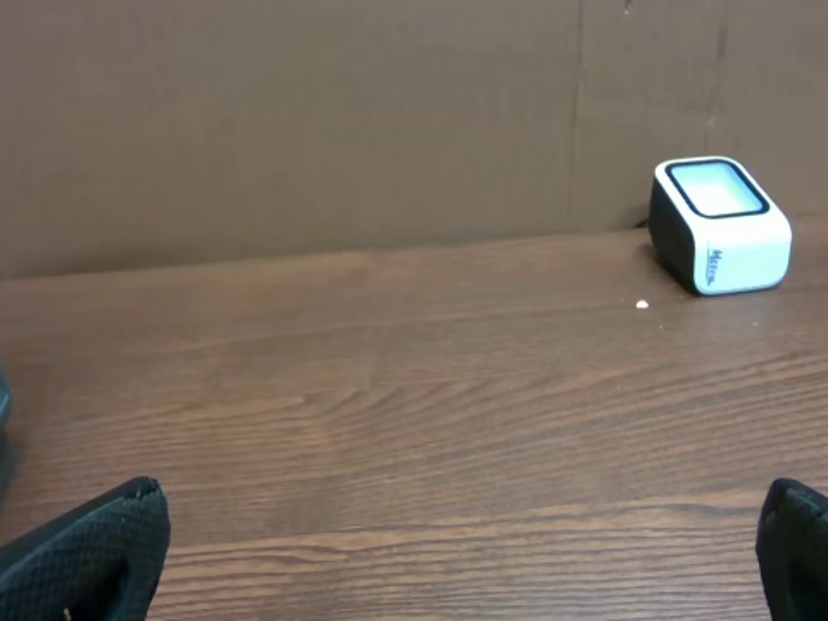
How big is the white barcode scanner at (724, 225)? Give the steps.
Actual size ≈ 12.0 cm
Edges: (649, 225), (789, 225)
Size in the image = 789 - 649 = 140 px
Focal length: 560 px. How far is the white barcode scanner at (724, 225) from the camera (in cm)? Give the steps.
Distance = focal length * actual size / size in the image = 560 * 12.0 / 140 = 48.0 cm
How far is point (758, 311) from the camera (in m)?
0.467
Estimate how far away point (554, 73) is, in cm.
55.4
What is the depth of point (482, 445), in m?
0.348
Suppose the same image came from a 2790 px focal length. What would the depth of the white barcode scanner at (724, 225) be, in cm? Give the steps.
Distance = focal length * actual size / size in the image = 2790 * 12.0 / 140 = 239.1 cm
